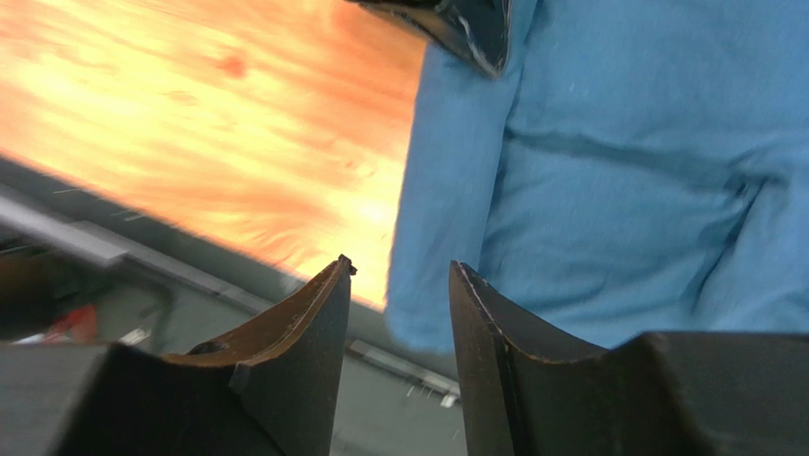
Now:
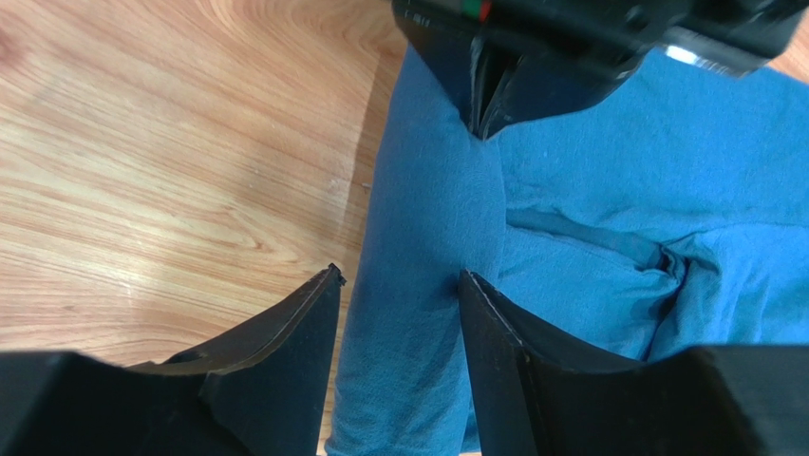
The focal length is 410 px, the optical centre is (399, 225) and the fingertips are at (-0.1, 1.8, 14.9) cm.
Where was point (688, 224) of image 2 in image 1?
[759, 139]
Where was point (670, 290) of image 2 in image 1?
[736, 210]
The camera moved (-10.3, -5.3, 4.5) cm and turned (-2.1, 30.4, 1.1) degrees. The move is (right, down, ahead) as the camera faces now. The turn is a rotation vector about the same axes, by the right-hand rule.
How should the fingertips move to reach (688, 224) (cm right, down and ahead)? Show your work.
In image 1: (759, 139)
Lens distortion: small
Without the rotation = (759, 139) rotated by (2.1, -30.4, -1.1) degrees = (478, 142)
Disparity in x = 478 - 688 = -210 px
Pixels from centre = 478 - 399 = 79 px
Depth = (focal length * move right - pixels from centre * move ahead) / disparity = (410 * (-10.3) - 79 * 4.5) / (-210) = (-4223 - 355.5) / (-210) = -4578.5 / (-210) = 21.8 cm
Right of the camera ≈ 15.6 cm
Down from the camera ≈ 0.0 cm
From the fingertips = (right, down, depth) - fingertips = (15.6, 0.0, 21.8) - (-0.1, 1.8, 14.9) = (15.7, -1.8, 6.9) cm
Between the fingers? no
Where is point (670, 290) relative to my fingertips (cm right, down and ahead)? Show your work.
In image 1: (736, 210)
Lens distortion: small
Without the rotation = (736, 210) rotated by (2.1, -30.4, -1.1) degrees = (464, 196)
Disparity in x = 464 - 670 = -206 px
Pixels from centre = 464 - 399 = 65 px
Depth = (focal length * move right - pixels from centre * move ahead) / disparity = (410 * (-10.3) - 65 * 4.5) / (-206) = (-4223 - 292.5) / (-206) = -4515.5 / (-206) = 21.9 cm
Right of the camera ≈ 14.7 cm
Down from the camera ≈ 3.5 cm
From the fingertips = (right, down, depth) - fingertips = (14.7, 3.5, 21.9) - (-0.1, 1.8, 14.9) = (14.8, 1.7, 7.0) cm
Between the fingers? no
